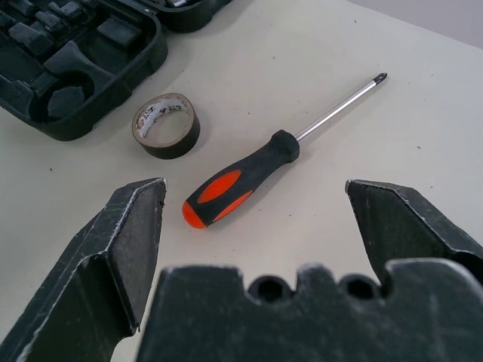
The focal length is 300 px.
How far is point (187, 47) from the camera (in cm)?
28.2
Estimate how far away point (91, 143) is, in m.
0.249
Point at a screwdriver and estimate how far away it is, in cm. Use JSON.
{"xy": [225, 191], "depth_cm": 18.8}
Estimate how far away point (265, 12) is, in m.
0.290
